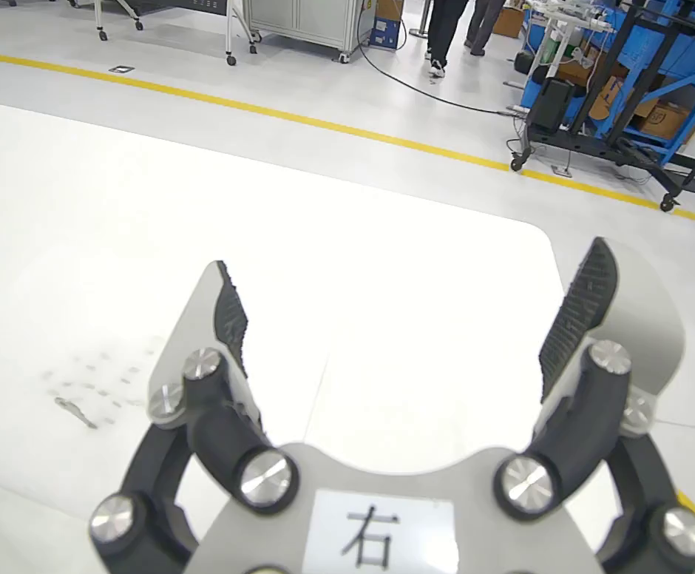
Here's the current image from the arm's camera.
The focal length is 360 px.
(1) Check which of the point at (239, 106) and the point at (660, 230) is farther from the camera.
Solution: the point at (239, 106)
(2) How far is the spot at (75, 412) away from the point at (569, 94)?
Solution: 257.3 centimetres
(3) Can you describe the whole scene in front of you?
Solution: My open gripper is over a mostly bare white surface with some dark smudges on its left side. Beyond it is a pale floor with a yellow line, and in the background there are wheeled stands, a cabinet, cardboard boxes and the legs of people.
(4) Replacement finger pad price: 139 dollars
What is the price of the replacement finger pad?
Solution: 139 dollars
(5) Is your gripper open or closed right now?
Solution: It is open.
